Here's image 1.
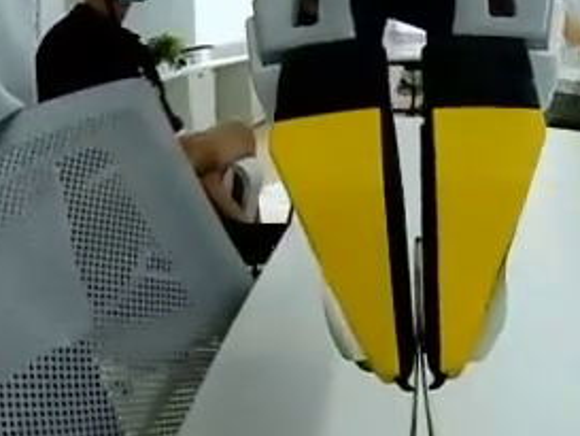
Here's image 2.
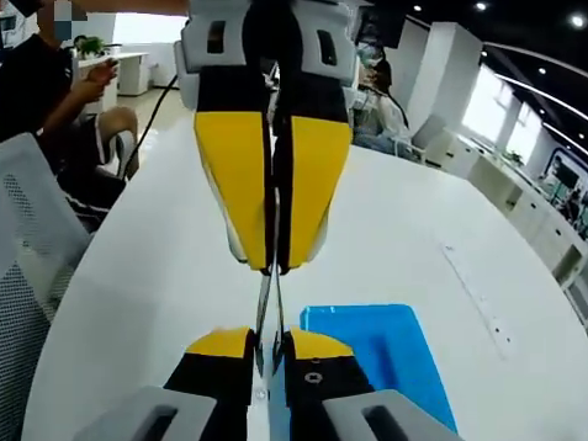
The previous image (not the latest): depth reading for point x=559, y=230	327 millimeters
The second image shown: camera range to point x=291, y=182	76 millimeters
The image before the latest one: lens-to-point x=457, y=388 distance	189 millimeters
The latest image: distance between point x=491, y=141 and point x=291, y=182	5773 millimeters
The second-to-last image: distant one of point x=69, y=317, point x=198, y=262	point x=198, y=262
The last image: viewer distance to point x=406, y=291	336 millimeters
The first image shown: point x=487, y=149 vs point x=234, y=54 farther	point x=234, y=54
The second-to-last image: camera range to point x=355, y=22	94 millimeters
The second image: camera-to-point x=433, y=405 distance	165 millimeters
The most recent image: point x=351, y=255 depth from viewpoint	368 millimeters
